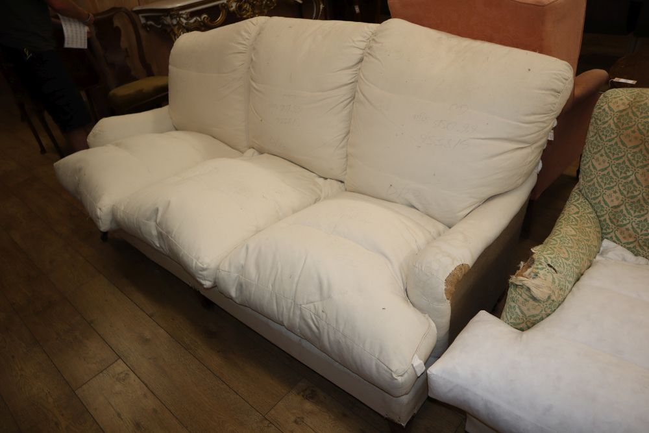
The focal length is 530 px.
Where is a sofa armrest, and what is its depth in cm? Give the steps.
Location: (459, 256)
Edges: (419, 309), (533, 173)
Apparent span = √((533 − 419)² + (309 − 173)²) = 177 px
True span ≈ 46.1 cm
Distance = focal length × true span / apparent span = 530 × 46.1 / 177 = 138.0 cm
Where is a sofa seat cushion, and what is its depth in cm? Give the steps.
Location: (341, 284)
Edges: (256, 235), (435, 338)
Apparent span = √((435 − 256)² + (338 − 235)²) = 207 px
True span ≈ 56.7 cm
Distance = focal length × true span / apparent span = 530 × 56.7 / 207 = 145.2 cm
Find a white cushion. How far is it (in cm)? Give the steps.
Location: (218, 208)
Edges: (126, 231), (339, 182)
Apparent span = √((339 − 126)² + (231 − 182)²) = 219 px
True span ≈ 75.0 cm
Distance = focal length × true span / apparent span = 530 × 75.0 / 219 = 181.5 cm
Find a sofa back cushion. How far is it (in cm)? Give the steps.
Location: (448, 119)
Edges: (349, 144), (571, 87)
Apparent span = √((571 − 349)² + (144 − 87)²) = 229 px
True span ≈ 67.1 cm
Distance = focal length × true span / apparent span = 530 × 67.1 / 229 = 155.3 cm
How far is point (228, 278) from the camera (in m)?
1.579
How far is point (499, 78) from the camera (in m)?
1.441
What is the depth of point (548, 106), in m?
1.418
